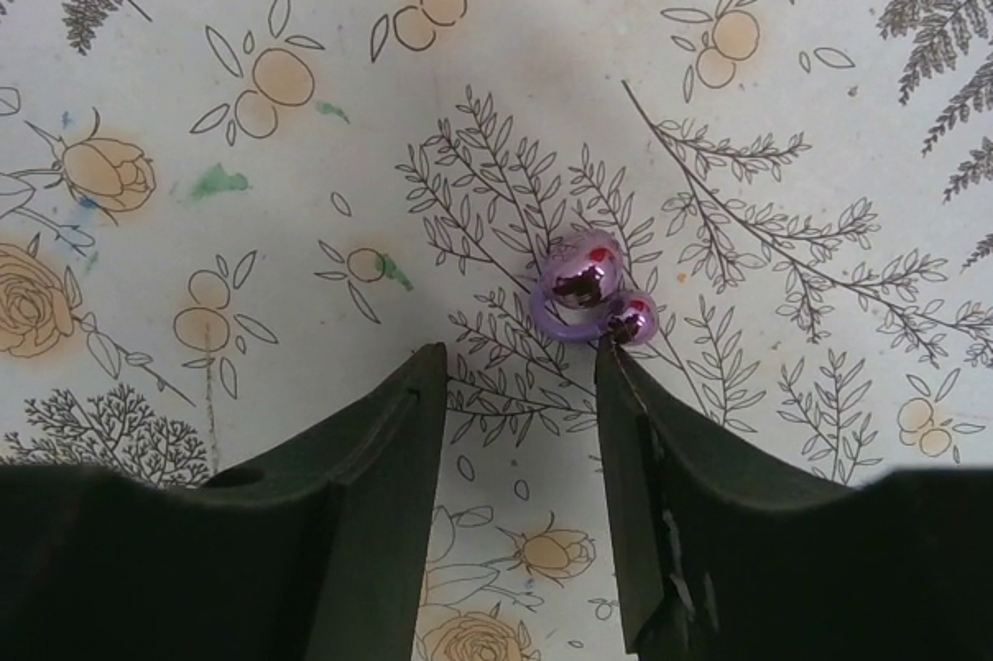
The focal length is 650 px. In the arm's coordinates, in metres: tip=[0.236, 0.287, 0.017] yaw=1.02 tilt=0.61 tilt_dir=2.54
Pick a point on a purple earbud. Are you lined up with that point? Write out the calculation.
Purple earbud: at (582, 275)
Going straight down, the gripper lands at: (520, 351)
Error right in the picture ≈ 0.014 m
Error up in the picture ≈ 0.020 m
Picture right, in the arm's axes = (cos(yaw), sin(yaw)) = (cos(1.02), sin(1.02)) = (0.523, 0.852)
Picture up, in the arm's axes = (-sin(yaw), cos(yaw)) = (-0.852, 0.523)
Move = error right · picture right + error up · picture up = 0.014 · (0.523, 0.852) + 0.020 · (-0.852, 0.523) = (-0.010, 0.022) m
New position = tip + move = (0.236, 0.287) + (-0.010, 0.022) = (0.226, 0.309) m
Length of the move = √((-0.010)² + 0.022²) = 0.024 m
Lined up (within 0.02 m)? 0.024 ≥ 0.02, so no
